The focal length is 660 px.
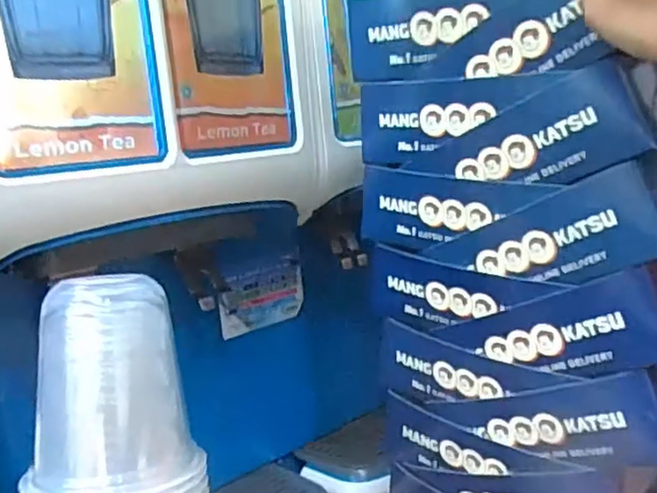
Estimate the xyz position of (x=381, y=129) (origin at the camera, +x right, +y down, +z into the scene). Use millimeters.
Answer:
(39, -85, 481)

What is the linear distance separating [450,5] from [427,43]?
2.8 centimetres

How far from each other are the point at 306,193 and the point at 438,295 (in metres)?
0.155

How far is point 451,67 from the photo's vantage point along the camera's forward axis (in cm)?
43.5

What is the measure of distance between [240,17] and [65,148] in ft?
0.550

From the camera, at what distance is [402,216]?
486 millimetres

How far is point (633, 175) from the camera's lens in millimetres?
383

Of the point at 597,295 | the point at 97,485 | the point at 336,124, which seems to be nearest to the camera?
the point at 97,485

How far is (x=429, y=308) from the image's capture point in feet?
1.596

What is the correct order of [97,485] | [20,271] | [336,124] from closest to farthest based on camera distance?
[97,485] → [20,271] → [336,124]

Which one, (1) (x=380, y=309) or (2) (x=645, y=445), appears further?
(1) (x=380, y=309)

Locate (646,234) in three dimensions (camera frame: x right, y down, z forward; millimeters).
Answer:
(182, -7, 378)

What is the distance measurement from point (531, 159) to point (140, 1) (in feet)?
0.891

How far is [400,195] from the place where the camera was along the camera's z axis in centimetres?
48.0

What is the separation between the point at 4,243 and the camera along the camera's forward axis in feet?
1.340

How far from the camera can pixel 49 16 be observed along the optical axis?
1.308ft

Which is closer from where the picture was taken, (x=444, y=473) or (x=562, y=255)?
(x=562, y=255)

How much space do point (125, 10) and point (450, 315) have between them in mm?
299

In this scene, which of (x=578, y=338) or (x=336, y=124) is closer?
(x=578, y=338)

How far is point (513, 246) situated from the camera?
16.93 inches

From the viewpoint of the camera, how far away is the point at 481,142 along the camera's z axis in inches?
16.90

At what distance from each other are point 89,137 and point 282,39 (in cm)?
17.9

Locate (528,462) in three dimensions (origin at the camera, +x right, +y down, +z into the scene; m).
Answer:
(0.136, 0.147, 0.452)
